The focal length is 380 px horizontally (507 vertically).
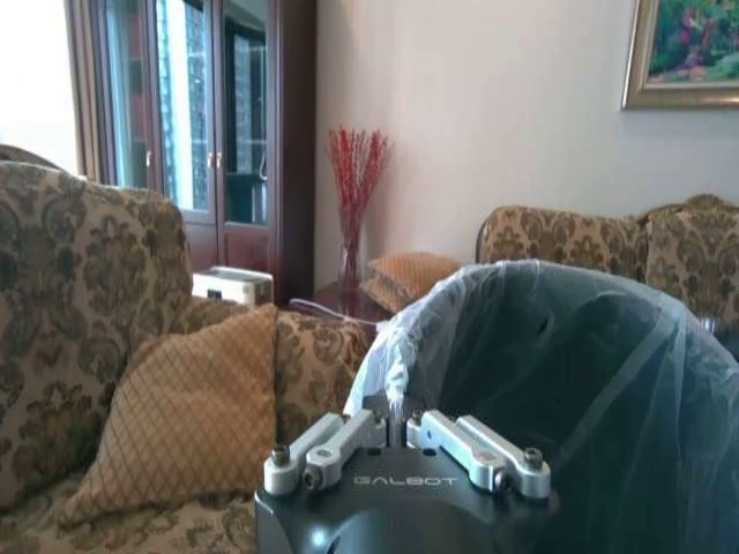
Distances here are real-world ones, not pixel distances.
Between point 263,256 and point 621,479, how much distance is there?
2213 mm

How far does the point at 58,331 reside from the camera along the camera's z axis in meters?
0.905

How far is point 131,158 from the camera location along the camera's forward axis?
2655 mm

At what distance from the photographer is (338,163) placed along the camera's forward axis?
2277 mm

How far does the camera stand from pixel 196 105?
2.362m

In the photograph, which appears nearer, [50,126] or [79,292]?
[79,292]

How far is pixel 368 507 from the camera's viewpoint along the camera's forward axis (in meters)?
0.119

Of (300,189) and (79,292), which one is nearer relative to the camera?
(79,292)

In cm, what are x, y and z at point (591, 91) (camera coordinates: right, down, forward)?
(118.3, -74.5, 201.1)

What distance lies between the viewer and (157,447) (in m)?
0.850

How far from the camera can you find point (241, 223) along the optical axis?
2354 millimetres

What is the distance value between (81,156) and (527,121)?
9.734 feet

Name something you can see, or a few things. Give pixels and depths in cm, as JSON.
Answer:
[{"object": "bag liner", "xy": [398, 357], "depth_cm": 22.0}, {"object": "orange cushion", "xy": [186, 403], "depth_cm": 92.7}, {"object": "bin", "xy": [577, 394], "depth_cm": 28.0}]

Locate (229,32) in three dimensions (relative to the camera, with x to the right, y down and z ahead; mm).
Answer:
(-859, -1092, 2243)

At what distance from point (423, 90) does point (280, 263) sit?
118.0 centimetres

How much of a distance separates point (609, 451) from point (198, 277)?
6.707 ft

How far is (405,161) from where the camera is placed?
93.45 inches

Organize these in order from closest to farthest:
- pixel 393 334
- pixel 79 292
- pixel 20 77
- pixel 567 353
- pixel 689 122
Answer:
pixel 393 334
pixel 567 353
pixel 79 292
pixel 689 122
pixel 20 77
